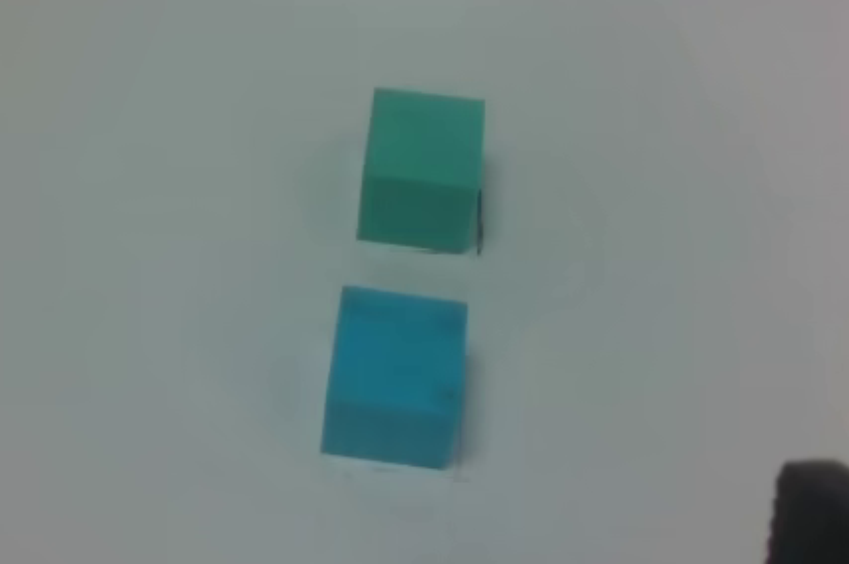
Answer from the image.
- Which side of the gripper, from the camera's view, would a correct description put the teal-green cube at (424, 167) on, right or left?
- Right
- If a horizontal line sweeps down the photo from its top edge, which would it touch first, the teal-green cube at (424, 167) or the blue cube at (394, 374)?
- The teal-green cube
